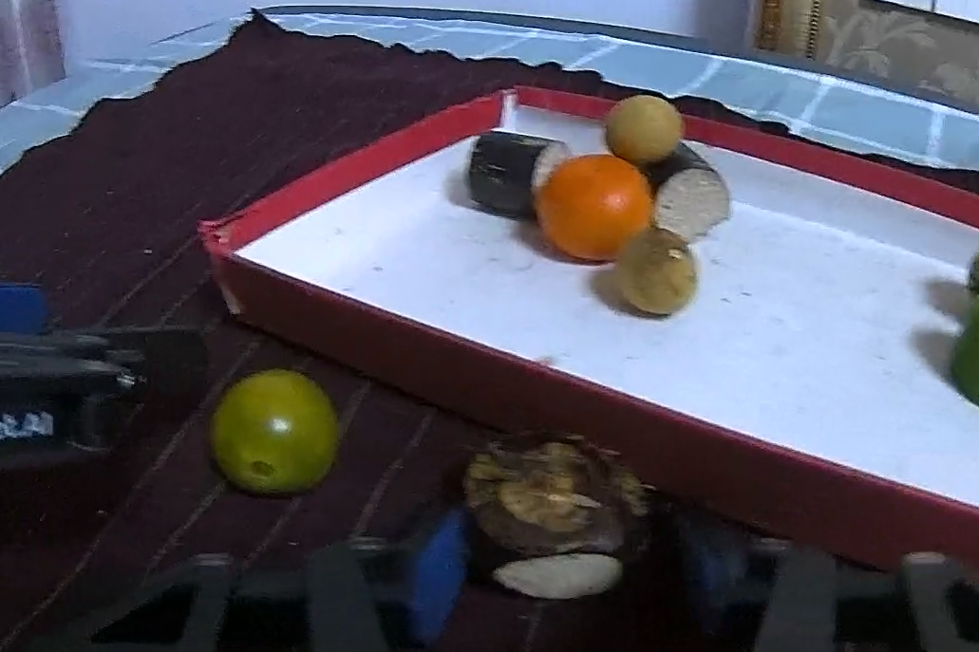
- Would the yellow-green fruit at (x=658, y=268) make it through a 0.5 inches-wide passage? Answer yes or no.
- No
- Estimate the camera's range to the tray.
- 8.1 inches
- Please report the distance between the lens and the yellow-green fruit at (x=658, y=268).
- 9.0 inches
